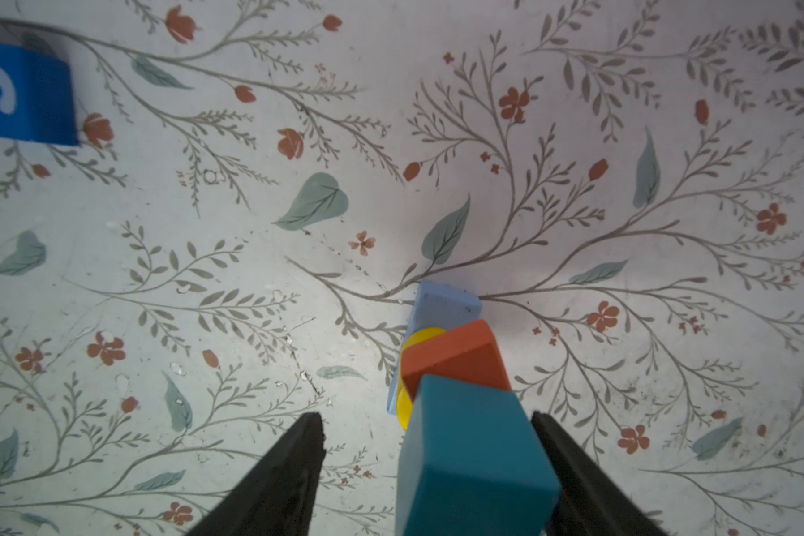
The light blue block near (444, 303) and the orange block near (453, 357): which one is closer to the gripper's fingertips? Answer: The orange block
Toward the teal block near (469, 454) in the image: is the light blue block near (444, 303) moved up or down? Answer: Down
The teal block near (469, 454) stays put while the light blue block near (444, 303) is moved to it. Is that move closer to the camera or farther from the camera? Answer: Closer
